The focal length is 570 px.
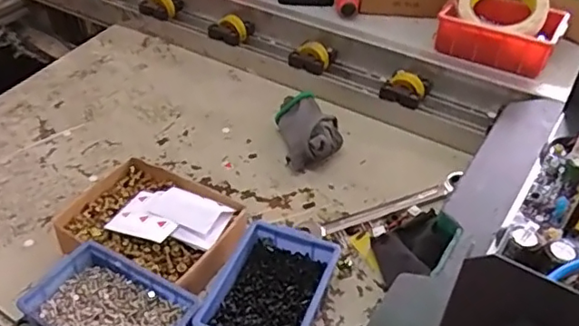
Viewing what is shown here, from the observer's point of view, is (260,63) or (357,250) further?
(260,63)

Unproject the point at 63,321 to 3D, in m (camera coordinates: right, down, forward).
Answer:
(-0.210, 0.147, 0.510)

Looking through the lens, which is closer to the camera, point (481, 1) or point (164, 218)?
point (164, 218)

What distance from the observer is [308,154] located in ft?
2.330

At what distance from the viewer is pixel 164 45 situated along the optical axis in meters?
0.964

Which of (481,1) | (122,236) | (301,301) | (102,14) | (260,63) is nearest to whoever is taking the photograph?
(301,301)

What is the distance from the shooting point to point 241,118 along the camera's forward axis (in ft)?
2.657

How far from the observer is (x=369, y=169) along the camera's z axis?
737 mm

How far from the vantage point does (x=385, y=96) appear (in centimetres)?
78.3

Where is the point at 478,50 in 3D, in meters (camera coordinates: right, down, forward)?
(0.241, -0.143, 0.753)

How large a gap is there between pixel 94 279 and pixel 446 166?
1.430 ft

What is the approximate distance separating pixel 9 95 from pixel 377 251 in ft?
2.060

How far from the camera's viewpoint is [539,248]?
282 millimetres

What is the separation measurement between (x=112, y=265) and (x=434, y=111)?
46.3cm

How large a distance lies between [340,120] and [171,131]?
23.8cm

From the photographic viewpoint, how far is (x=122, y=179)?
26.58 inches

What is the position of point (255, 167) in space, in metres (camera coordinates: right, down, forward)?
(-0.045, 0.006, 0.744)

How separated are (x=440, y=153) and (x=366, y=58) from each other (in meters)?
0.195

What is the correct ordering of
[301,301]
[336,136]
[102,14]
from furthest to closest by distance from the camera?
[102,14], [336,136], [301,301]

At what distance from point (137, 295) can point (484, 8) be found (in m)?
0.589

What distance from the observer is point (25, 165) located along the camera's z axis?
0.757 meters

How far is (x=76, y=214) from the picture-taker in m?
0.628

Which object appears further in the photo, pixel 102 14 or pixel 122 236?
pixel 102 14
